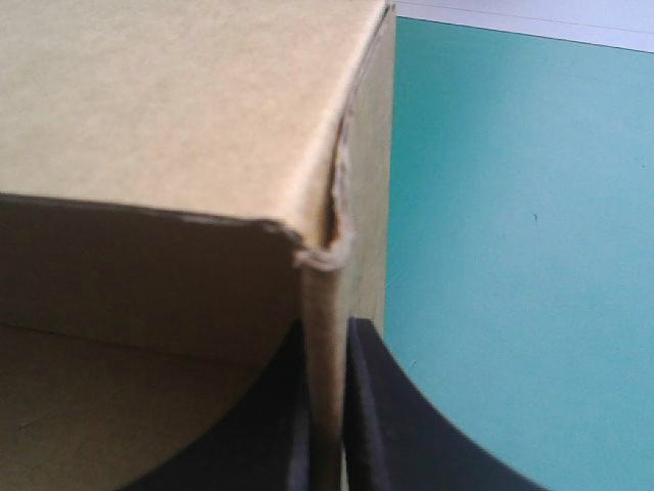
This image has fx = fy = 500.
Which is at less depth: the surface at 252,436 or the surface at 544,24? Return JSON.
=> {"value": "surface at 252,436"}
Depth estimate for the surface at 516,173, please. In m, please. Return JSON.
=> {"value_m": 0.329}
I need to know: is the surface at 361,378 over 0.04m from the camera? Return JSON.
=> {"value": true}
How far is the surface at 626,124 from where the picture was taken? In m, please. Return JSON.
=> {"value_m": 0.348}
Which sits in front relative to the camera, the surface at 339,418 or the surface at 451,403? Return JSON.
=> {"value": "surface at 339,418"}
